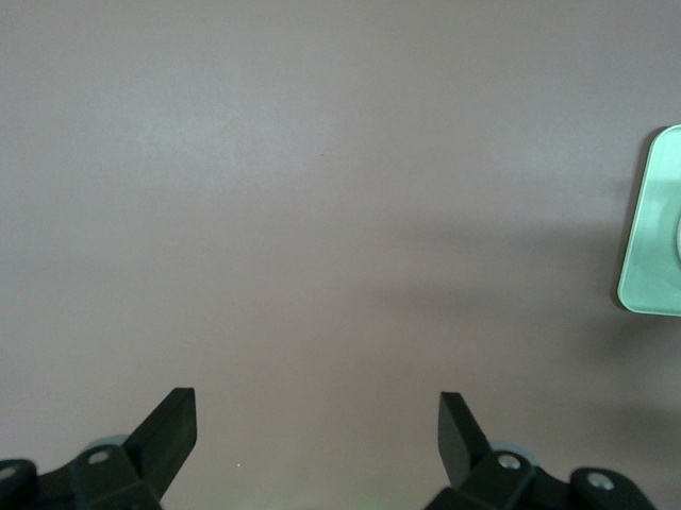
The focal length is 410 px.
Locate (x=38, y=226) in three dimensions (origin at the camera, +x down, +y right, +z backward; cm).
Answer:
(-4.8, -44.7, -59.9)

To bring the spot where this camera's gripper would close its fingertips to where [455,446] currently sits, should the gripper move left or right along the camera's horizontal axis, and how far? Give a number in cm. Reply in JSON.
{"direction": "right", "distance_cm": 4.5}

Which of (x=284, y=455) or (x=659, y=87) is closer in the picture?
(x=659, y=87)

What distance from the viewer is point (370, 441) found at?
2.141ft

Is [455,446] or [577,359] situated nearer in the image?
[455,446]

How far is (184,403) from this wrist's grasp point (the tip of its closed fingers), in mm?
52

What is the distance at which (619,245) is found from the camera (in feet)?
1.94

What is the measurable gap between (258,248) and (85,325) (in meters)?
0.30

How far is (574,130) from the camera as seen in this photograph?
0.56 m

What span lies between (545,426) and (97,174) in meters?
0.77

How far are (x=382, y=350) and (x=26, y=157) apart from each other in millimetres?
584

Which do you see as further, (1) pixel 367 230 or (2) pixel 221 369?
(2) pixel 221 369

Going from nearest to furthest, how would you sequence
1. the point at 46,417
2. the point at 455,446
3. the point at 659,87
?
the point at 455,446
the point at 659,87
the point at 46,417

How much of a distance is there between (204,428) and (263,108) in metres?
0.50

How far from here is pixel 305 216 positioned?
0.59 m

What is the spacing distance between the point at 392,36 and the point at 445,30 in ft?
0.23

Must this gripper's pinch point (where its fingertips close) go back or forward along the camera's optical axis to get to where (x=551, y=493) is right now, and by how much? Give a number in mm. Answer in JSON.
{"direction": "back", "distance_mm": 65}

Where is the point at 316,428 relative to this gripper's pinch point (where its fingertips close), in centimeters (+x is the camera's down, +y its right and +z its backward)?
(20.6, -3.3, -48.6)

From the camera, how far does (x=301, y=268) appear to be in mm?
604

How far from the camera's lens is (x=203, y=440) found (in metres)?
0.66

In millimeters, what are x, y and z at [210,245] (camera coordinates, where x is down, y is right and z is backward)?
(-20, -195, -600)

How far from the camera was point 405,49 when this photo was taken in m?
0.55

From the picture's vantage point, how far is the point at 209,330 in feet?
2.05

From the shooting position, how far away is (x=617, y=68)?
21.56 inches

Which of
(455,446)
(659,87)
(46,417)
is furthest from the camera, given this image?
(46,417)

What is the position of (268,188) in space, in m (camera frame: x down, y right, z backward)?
(-0.101, -0.106, -0.584)

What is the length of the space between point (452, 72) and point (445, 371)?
43.0cm
